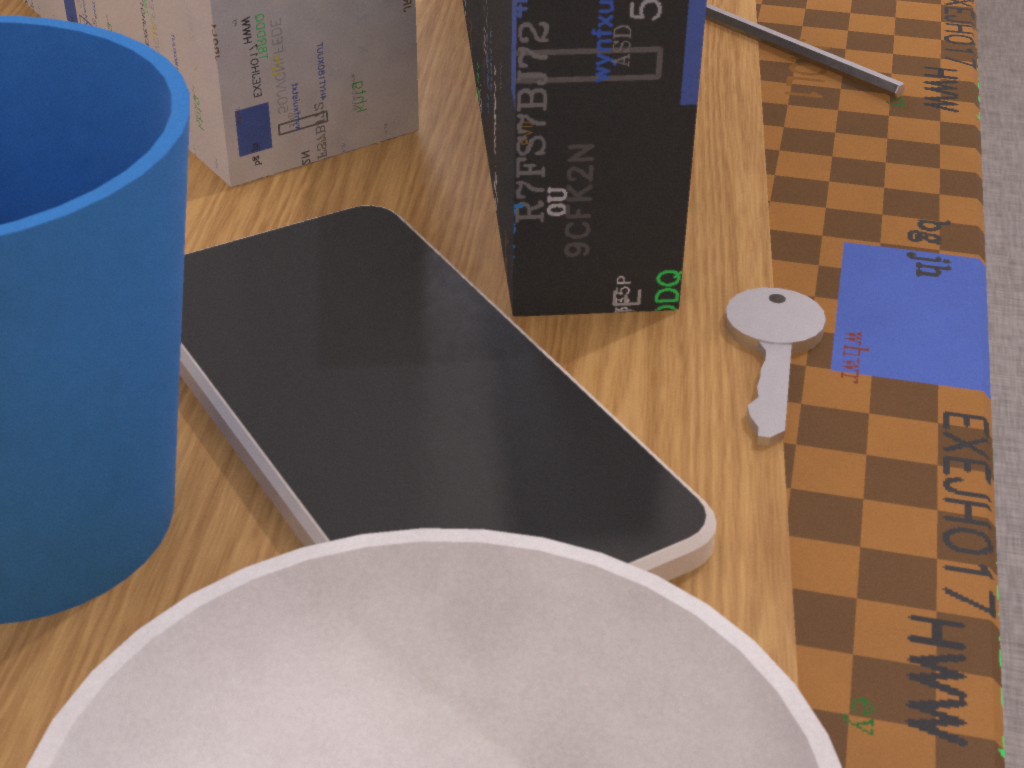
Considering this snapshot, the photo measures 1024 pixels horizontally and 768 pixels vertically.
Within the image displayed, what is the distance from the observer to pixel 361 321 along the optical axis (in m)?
0.340

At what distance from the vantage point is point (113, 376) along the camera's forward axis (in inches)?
9.95

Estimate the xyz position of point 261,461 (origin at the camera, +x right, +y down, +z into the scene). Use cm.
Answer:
(-4.9, 1.5, 30.2)

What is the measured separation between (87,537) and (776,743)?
0.126m

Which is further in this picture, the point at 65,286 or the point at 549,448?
the point at 549,448

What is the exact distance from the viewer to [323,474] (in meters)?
0.298

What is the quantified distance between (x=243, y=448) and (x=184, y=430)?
2.0 cm

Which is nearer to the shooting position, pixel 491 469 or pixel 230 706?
pixel 230 706

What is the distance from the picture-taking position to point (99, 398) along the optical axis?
0.253 metres

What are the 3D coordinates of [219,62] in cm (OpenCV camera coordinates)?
(-7.2, -7.9, 38.2)

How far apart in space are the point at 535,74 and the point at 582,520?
0.313 ft

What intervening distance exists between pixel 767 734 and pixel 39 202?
0.558 ft

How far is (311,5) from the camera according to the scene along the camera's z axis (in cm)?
39.0

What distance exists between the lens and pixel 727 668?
22.7 centimetres

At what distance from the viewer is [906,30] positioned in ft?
1.612

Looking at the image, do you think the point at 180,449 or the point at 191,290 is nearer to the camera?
the point at 180,449

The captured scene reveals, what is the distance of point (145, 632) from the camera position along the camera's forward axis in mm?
226
